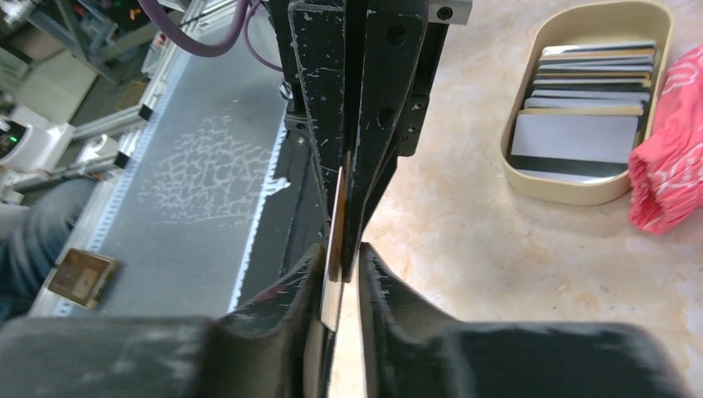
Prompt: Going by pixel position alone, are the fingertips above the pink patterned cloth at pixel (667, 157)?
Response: No.

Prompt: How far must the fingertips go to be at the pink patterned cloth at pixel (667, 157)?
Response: The pink patterned cloth at pixel (667, 157) is 214 mm away.

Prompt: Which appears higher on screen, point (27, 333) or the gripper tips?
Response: In the picture, the gripper tips appear higher than point (27, 333).

